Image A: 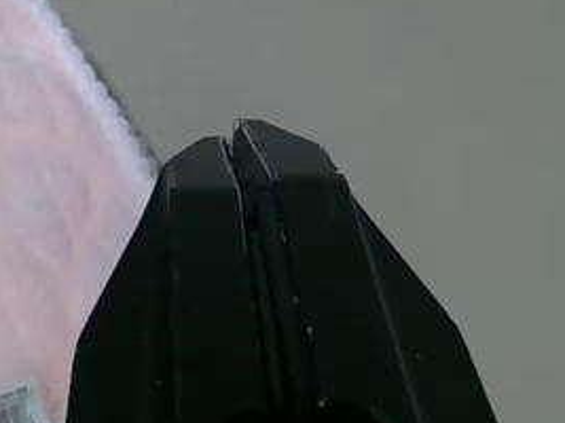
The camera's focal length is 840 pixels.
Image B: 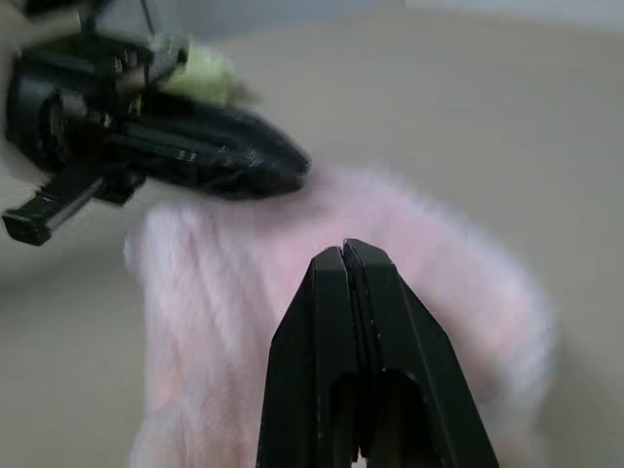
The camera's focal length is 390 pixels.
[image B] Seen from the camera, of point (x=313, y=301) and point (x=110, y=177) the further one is point (x=110, y=177).
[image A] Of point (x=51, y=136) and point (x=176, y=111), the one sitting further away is point (x=176, y=111).
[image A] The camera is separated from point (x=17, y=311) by 228 mm.
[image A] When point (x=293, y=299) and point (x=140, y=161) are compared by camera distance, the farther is point (x=140, y=161).
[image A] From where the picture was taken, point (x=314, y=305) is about 67 mm away.
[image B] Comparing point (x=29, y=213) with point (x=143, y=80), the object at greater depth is point (x=143, y=80).
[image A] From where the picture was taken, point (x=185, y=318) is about 66 mm away.
